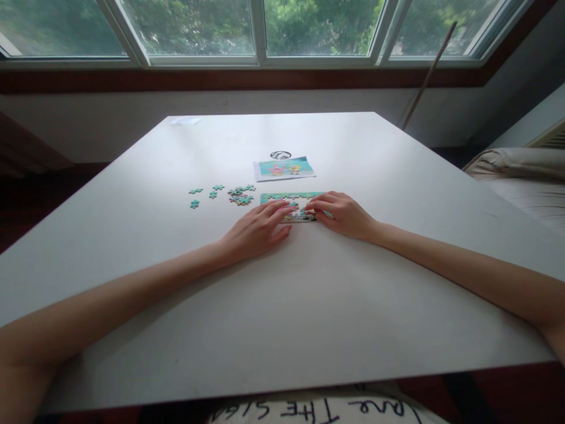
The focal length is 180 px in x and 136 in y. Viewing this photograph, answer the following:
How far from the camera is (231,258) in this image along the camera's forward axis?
0.832 feet

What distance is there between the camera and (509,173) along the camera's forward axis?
1.022 metres

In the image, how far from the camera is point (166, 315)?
0.229 meters

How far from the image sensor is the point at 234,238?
0.262m

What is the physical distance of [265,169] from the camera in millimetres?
458

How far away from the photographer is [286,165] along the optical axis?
46.8 centimetres

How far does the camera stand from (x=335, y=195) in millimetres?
303

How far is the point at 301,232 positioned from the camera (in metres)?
0.293

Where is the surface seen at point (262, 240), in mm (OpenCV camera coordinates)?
(-29, 56, 268)

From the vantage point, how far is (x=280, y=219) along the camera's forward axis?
28.3cm
